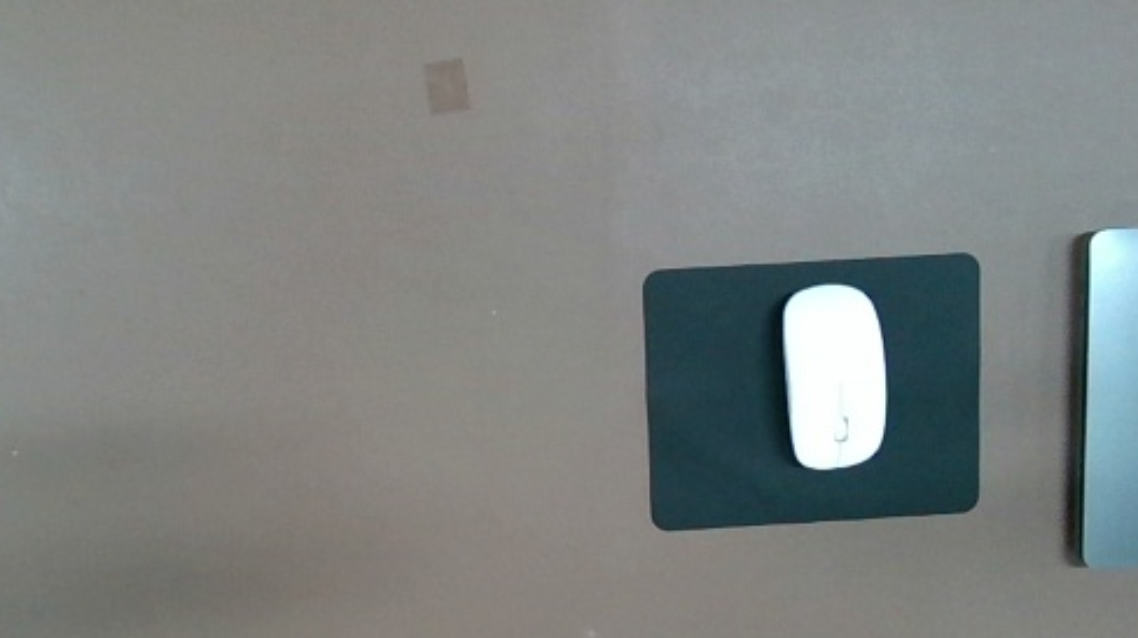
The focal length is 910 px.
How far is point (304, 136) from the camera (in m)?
0.54
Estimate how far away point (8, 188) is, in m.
0.54
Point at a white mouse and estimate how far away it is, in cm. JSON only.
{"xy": [830, 326], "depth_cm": 53.5}
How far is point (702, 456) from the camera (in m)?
0.56
